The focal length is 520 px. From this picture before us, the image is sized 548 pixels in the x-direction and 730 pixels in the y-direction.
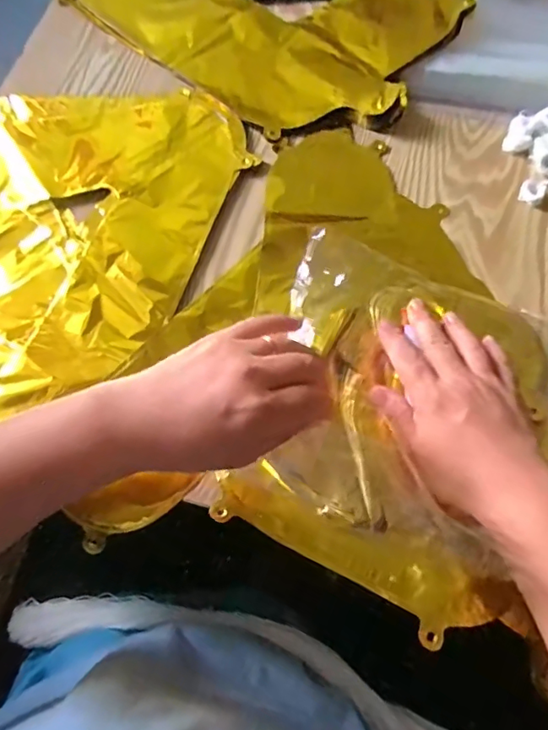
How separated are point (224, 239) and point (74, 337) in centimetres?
15.3

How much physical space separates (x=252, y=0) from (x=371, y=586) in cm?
60.8

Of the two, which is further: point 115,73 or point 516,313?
point 115,73

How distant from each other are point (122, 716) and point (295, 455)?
184 millimetres

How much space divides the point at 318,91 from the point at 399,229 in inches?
6.76

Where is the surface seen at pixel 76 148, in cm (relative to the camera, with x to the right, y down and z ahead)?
(-19.2, -20.9, 49.2)

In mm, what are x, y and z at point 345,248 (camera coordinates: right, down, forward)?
(55, -90, 403)

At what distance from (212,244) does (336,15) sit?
0.303 m

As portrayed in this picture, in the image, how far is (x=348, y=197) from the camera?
0.470 meters

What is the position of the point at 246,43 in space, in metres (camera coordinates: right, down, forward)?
(-0.029, -0.338, 0.542)

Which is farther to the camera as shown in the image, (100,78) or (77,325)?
(100,78)

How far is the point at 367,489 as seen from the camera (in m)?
0.358

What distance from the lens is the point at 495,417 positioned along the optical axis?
12.73 inches

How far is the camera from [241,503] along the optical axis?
36.4 cm

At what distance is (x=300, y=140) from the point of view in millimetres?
493

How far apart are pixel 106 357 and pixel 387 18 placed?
17.38 inches

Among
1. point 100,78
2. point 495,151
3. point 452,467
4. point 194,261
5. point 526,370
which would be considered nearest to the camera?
point 452,467

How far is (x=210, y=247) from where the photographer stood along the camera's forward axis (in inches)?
17.76

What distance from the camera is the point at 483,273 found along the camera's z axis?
0.437 meters

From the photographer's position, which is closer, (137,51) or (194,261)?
(194,261)

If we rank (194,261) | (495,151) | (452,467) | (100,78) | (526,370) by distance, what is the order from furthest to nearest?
(100,78)
(495,151)
(194,261)
(526,370)
(452,467)

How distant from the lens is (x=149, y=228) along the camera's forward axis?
457mm

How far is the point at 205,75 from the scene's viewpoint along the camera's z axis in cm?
53.0
